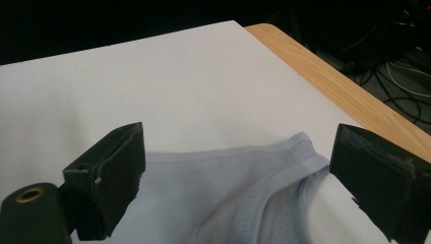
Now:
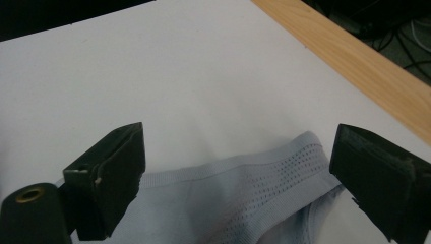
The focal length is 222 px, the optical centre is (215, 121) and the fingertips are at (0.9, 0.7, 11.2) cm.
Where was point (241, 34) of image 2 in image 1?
[246, 61]
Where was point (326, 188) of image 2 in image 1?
[316, 169]
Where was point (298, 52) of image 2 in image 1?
[292, 77]
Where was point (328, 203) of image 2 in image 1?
[317, 184]
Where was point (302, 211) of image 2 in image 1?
[298, 188]
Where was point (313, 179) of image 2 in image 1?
[305, 162]
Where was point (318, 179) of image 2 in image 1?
[309, 163]
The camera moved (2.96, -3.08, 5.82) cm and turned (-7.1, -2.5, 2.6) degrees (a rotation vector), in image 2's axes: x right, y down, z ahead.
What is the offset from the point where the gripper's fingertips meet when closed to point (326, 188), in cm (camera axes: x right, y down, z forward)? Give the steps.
In image 1: (316, 169)
Lens distortion: small
Without the rotation = (316, 169) rotated by (7.1, 2.5, -2.6) degrees = (327, 137)
Parallax in y = 137 - 188 = -51 px
Pixels from centre = 137 - 121 = 16 px
Depth = (focal length * move down - pixels from centre * move ahead) / parallax = (222 * (-3.08) - 16 * 5.82) / (-51) = (-683.76 - 93.12) / (-51) = -776.88 / (-51) = 15.2 cm
Right of the camera = (x - centre x) * depth / focal length = (326 - 215) * 15.2 / 222 = 7.6 cm
Down from the camera = (y - centre y) * depth / focal length = (188 - 121) * 15.2 / 222 = 4.6 cm
Offset = (right, down, depth) - fingertips = (7.6, 4.6, 15.2) - (0.9, 0.7, 11.2) = (6.7, 3.9, 4.0) cm
Between the fingers? no
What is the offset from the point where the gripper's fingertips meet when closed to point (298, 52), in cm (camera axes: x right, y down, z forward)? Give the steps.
In image 1: (292, 77)
Lens distortion: small
Without the rotation = (292, 77) rotated by (7.1, 2.5, -2.6) degrees = (303, 43)
Parallax in y = 43 - 52 = -9 px, too small to triangulate
Depth by eye: about 26.9 cm
Right of the camera: about 10.2 cm
Down from the camera: about -8.5 cm
Offset = (right, down, depth) - fingertips = (10.2, -8.5, 26.9) - (0.9, 0.7, 11.2) = (9.3, -9.2, 15.7) cm
Between the fingers? no
